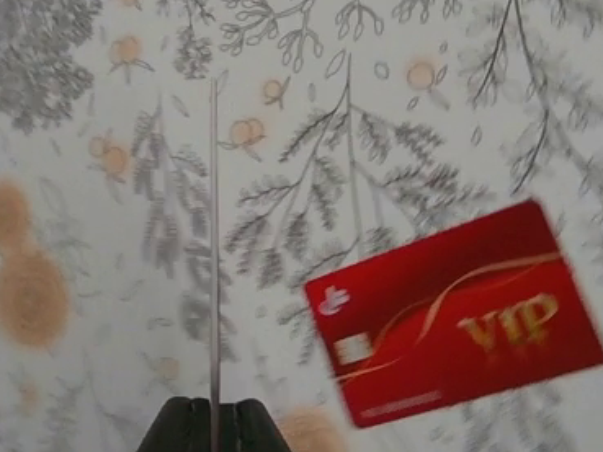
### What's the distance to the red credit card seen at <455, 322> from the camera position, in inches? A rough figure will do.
Looks like 9 inches.

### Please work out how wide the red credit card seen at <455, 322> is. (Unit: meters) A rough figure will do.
Best guess: 0.05 meters.

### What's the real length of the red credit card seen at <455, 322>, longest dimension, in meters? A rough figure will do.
around 0.08 meters

